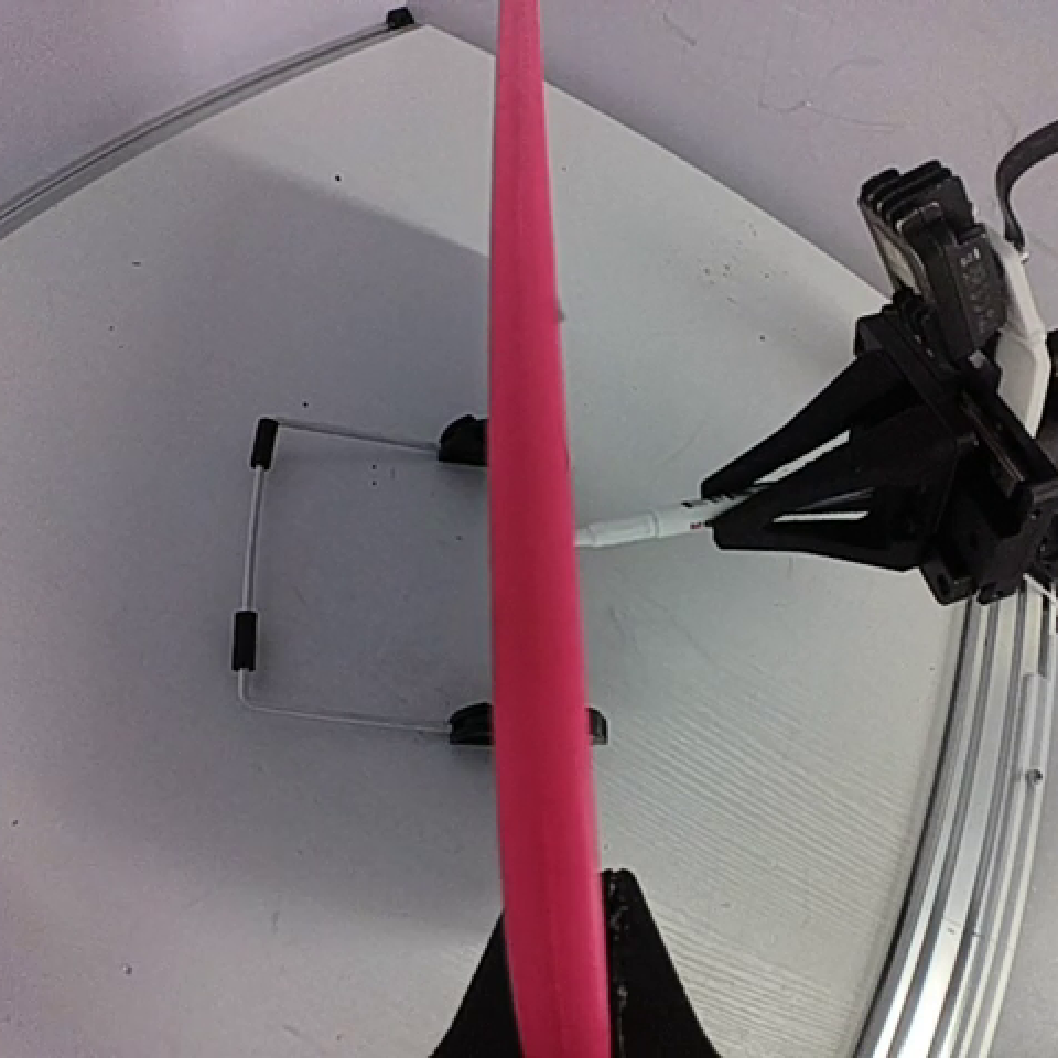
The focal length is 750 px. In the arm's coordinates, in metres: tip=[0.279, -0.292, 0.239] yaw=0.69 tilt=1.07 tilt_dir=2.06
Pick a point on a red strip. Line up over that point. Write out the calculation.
Red strip: pixel (541, 688)
Where the gripper would land: (394, 932)
Gap right in the image ≈ -0.019 m (measured parallel to the ground, though from here the point appears right of the landing spot)
Gap up in the image ≈ 0.013 m
Image right, in the arm's axes = (cos(yaw), sin(yaw)) = (cos(0.69), sin(0.69)) = (0.771, 0.637)
Image up, in the arm's axes = (-sin(yaw), cos(yaw)) = (-0.637, 0.771)
Move = gap right × image right + gap up × image up = -0.019 × (0.771, 0.637) + 0.013 × (-0.637, 0.771) = (-0.023, -0.002) m
Goal = tip + move = (0.279, -0.292) + (-0.023, -0.002) = (0.256, -0.294) m
Distance to move = √((-0.023)² + (-0.002)²) = 0.023 m
Lined up to begin with (within 0.02 m)? 0.023 ≥ 0.02, so no
